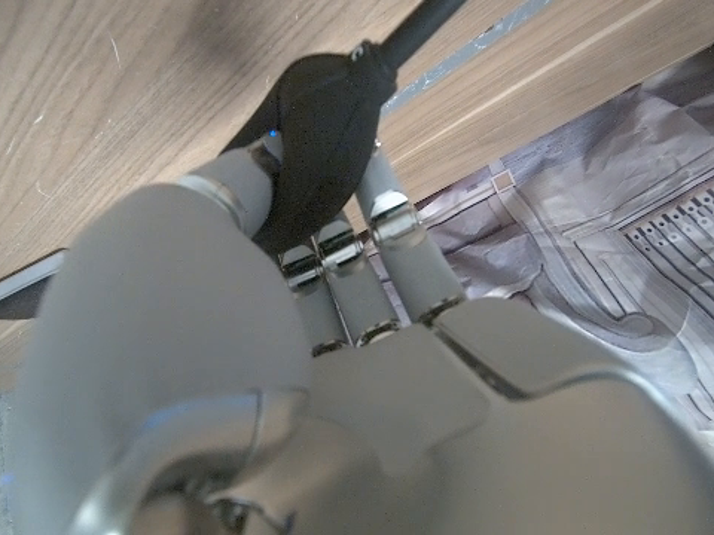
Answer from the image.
**The surface at (653, 245) and the surface at (52, 177): which one is nearer to the camera?
A. the surface at (653, 245)
B. the surface at (52, 177)**
B.

**From the camera's point of view, which is nearer: the surface at (43, 76) or the surface at (127, 131)?
A. the surface at (127, 131)
B. the surface at (43, 76)**
B.

**The surface at (140, 106) or the surface at (653, 302): which one is nearer the camera?
A. the surface at (140, 106)
B. the surface at (653, 302)**
A.

**Looking at this photo, what's the depth of the surface at (655, 372)?
A. 82.2 centimetres
B. 41.4 centimetres
C. 20.8 centimetres
D. 163.2 centimetres**
B.

**Measure how far the surface at (653, 302) and the surface at (127, 131) are from each other.
A. 83.1 centimetres
B. 54.7 centimetres
C. 36.0 centimetres
D. 126.3 centimetres**
B.

**What is the direct line distance between the surface at (52, 177) and the surface at (140, 106)?
A. 13.0 centimetres
B. 8.7 centimetres**
B.

**How far is the surface at (653, 245) to the surface at (655, 372)?
A. 8.1 centimetres
B. 14.1 centimetres**
B.

